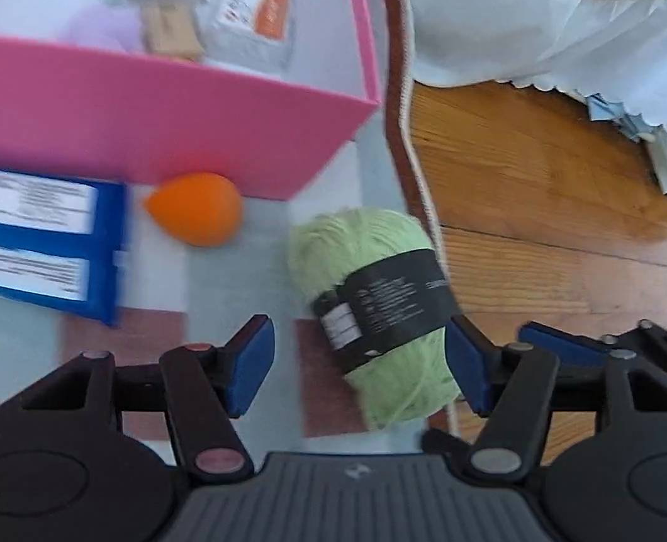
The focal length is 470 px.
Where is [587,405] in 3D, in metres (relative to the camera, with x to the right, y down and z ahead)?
(0.055, 0.031, 0.090)

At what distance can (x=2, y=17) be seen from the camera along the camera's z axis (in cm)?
22.9

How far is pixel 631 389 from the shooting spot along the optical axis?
0.081 m

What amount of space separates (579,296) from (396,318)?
29.1 cm

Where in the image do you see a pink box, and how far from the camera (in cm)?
(112, 111), 18.3 cm

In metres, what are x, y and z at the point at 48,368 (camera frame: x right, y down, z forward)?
(-0.141, 0.052, 0.199)

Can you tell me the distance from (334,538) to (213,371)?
0.059 m

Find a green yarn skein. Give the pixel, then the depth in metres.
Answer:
(382, 306), 0.223 metres

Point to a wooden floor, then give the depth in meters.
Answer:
[571, 205], 0.470 meters

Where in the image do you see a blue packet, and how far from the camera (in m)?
(11, 237), 0.190 m

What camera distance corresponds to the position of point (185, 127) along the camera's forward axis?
204 millimetres

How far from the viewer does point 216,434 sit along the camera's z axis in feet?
0.235

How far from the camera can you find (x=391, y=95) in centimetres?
37.1

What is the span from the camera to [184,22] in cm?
26.0

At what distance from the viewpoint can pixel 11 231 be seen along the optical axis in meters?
0.191

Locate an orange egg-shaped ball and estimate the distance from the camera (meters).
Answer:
(197, 208), 0.233 meters

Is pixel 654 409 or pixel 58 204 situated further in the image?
pixel 58 204

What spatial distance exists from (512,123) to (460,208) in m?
0.166

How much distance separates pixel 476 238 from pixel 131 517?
0.359 meters

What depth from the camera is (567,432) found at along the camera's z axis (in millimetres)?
354

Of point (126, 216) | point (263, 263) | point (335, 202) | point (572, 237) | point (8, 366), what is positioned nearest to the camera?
point (8, 366)

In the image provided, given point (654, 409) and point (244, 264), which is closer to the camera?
point (654, 409)
